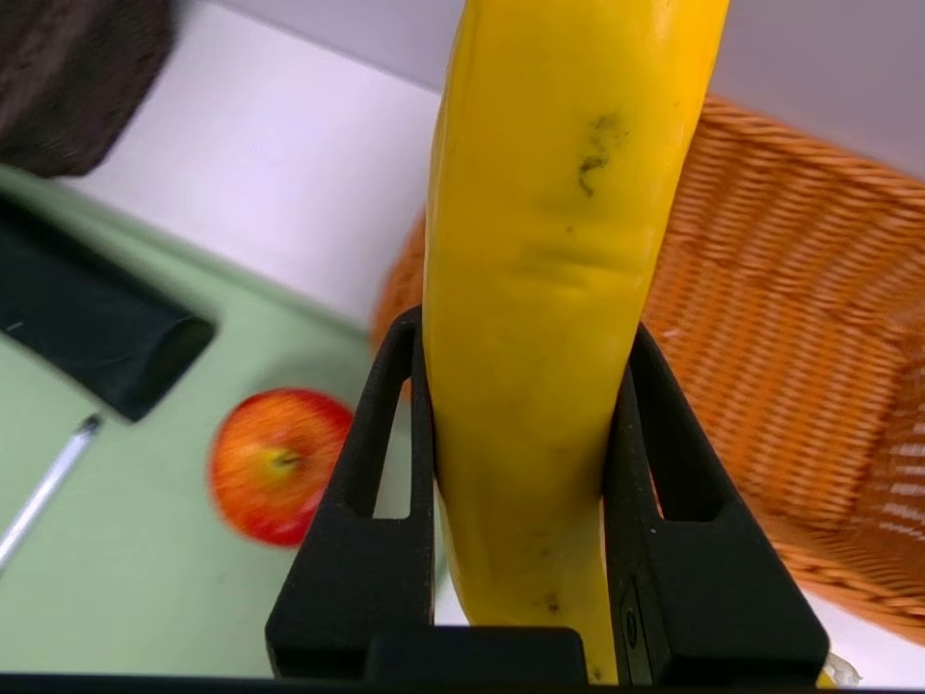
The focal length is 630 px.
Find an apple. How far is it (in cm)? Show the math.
Location: (279, 441)
Opposite edges: (243, 533), (300, 389)
Apparent size = sqrt((300 - 243)^2 + (533 - 389)^2) = 155 px
True size: about 6.7 cm
Depth = focal length * true size / apparent size = 630 * 6.7 / 155 = 27.2 cm
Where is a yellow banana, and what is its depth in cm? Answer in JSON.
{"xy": [579, 73], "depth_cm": 6.9}
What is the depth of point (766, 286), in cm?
35.9
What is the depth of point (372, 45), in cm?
39.1
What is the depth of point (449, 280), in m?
0.086
